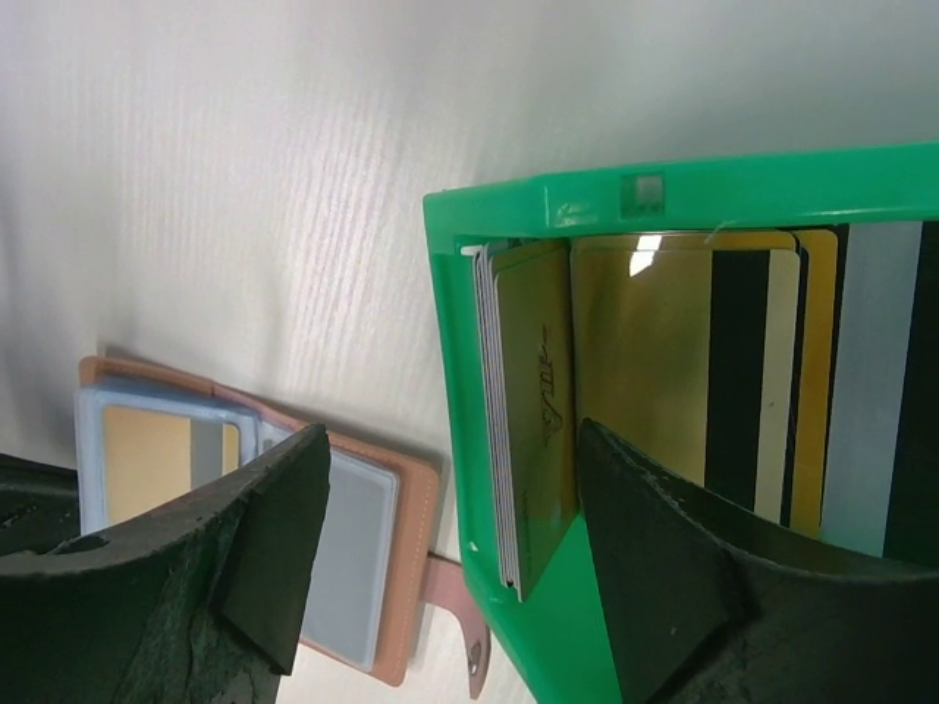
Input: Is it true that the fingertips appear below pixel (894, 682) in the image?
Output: no
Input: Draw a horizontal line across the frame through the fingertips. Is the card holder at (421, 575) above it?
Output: no
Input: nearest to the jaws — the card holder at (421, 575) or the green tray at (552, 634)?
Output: green tray
